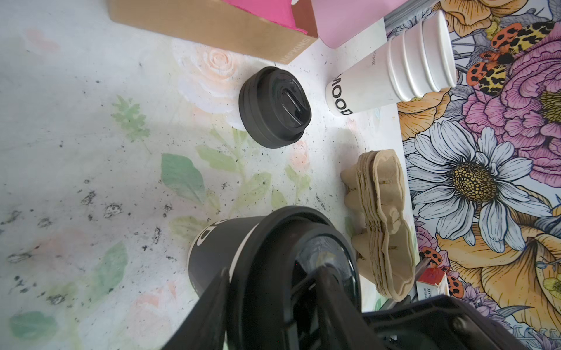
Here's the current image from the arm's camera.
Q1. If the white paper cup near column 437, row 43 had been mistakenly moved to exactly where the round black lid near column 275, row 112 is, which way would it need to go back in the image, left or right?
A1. right

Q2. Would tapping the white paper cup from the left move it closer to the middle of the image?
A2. no

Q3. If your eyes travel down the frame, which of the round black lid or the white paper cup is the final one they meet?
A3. the round black lid

